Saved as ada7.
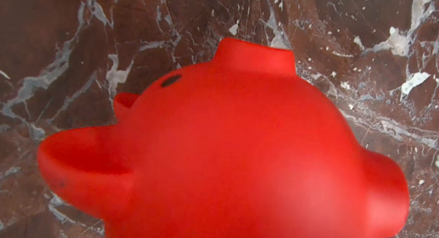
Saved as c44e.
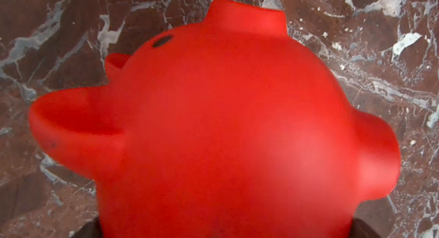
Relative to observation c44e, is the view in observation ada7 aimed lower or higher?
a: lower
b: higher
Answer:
b: higher
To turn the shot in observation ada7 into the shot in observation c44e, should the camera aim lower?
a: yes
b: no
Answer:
a: yes
